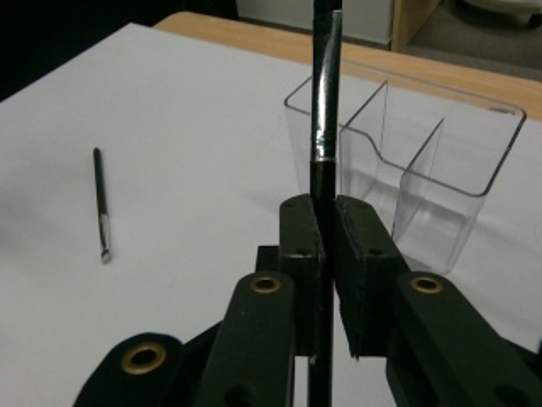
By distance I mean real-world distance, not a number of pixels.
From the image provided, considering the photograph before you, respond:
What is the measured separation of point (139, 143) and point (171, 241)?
14.1 centimetres

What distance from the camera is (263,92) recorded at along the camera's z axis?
1.361 ft

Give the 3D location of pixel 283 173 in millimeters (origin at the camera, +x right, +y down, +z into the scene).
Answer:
(12, -26, 329)

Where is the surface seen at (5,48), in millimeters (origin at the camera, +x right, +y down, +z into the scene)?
(-720, -422, 1033)

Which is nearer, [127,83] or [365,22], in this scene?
[127,83]

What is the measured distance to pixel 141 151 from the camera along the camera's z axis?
38.0cm

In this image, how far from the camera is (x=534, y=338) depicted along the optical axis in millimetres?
211

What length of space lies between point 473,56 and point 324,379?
1679 mm

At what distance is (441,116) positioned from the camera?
0.225 meters

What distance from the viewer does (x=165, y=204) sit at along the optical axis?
329mm

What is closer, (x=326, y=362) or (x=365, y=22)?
(x=326, y=362)

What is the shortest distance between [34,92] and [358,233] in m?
0.543

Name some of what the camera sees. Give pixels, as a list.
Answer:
- held brush [322, 100]

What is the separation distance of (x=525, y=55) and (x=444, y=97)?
5.105 feet

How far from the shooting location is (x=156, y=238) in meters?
0.306

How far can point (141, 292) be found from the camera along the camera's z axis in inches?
10.84

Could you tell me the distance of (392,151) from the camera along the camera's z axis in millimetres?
257

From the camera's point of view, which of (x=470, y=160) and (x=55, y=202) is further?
(x=55, y=202)
